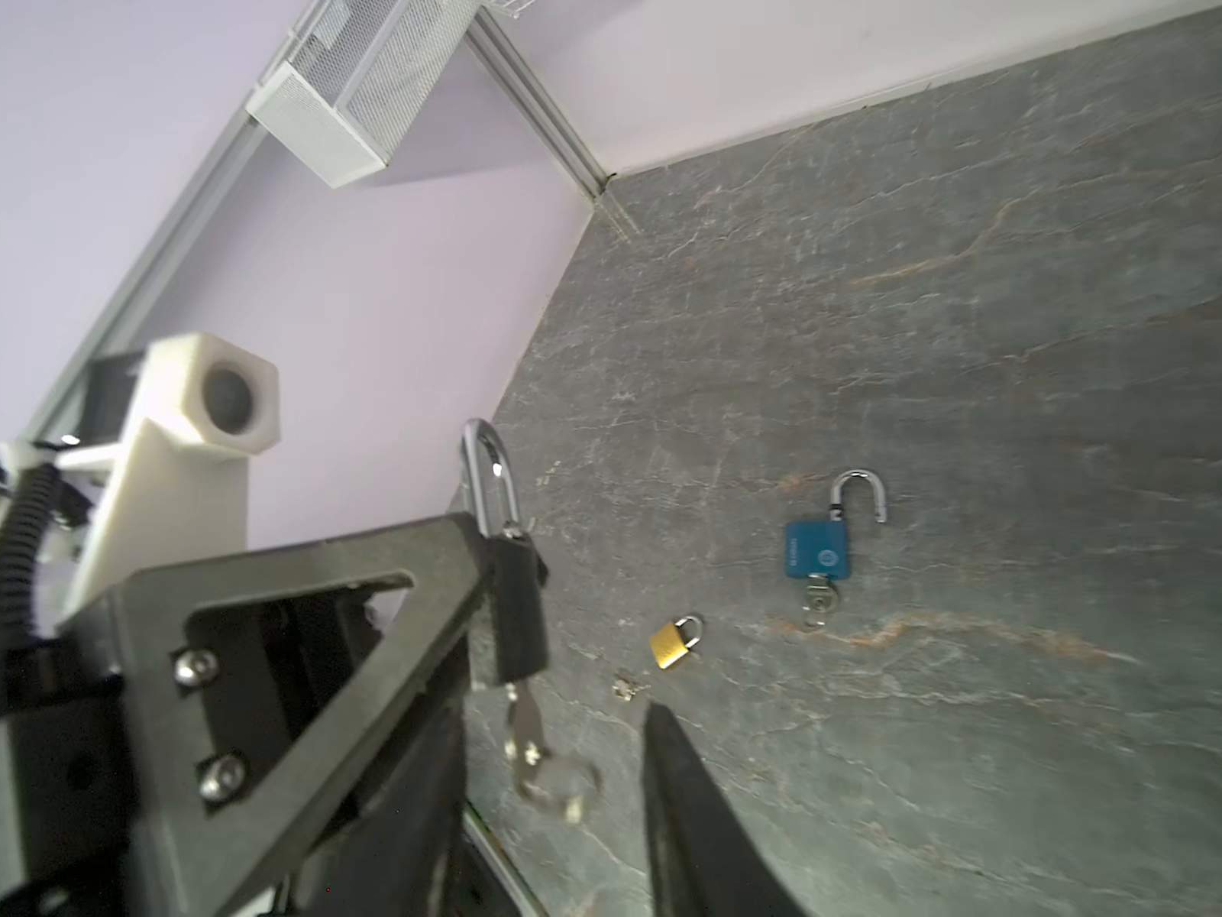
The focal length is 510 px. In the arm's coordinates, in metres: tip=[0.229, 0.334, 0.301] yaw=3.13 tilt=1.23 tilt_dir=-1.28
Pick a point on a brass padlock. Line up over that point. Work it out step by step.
Brass padlock: pixel (669, 647)
Where the gripper would land: (906, 813)
Offset right in the image ≈ -0.117 m
Offset up in the image ≈ 0.102 m
Image right, in the arm's axes = (cos(yaw), sin(yaw)) = (cos(3.13), sin(3.13)) = (-1.000, 0.012)
Image up, in the arm's axes = (-sin(yaw), cos(yaw)) = (-0.012, -1.000)
Move = offset right × image right + offset up × image up = -0.117 × (-1.000, 0.012) + 0.102 × (-0.012, -1.000) = (0.116, -0.103) m
Target = tip + move = (0.229, 0.334) + (0.116, -0.103) = (0.345, 0.231) m
Length of the move = √(0.116² + (-0.103)²) = 0.155 m
Lined up already (within 0.02 m)? 0.155 ≥ 0.02, so no
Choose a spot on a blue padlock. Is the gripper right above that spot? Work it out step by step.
Blue padlock: pixel (816, 539)
Where the gripper would land: (906, 813)
Offset right in the image ≈ 0.004 m
Offset up in the image ≈ 0.142 m
Image right, in the arm's axes = (cos(yaw), sin(yaw)) = (cos(3.13), sin(3.13)) = (-1.000, 0.012)
Image up, in the arm's axes = (-sin(yaw), cos(yaw)) = (-0.012, -1.000)
Move = offset right × image right + offset up × image up = 0.004 × (-1.000, 0.012) + 0.142 × (-0.012, -1.000) = (-0.006, -0.142) m
Target = tip + move = (0.229, 0.334) + (-0.006, -0.142) = (0.223, 0.192) m
Length of the move = √((-0.006)² + (-0.142)²) = 0.142 m
Lined up (within 0.02 m)? 0.142 ≥ 0.02, so no
